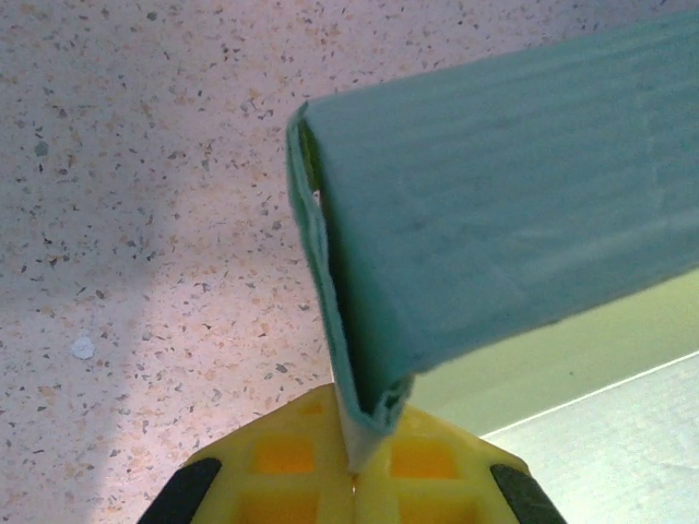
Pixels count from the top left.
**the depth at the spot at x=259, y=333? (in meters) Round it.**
Approximately 0.17 m.

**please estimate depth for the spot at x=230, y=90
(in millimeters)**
It's about 166 mm away.

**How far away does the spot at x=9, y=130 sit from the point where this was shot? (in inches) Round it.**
Somewhere near 6 in.

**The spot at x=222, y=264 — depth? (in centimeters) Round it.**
Around 17 cm.

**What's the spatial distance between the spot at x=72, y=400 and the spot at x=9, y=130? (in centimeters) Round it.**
About 10 cm, straight-line.

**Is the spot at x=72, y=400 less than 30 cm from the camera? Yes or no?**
yes

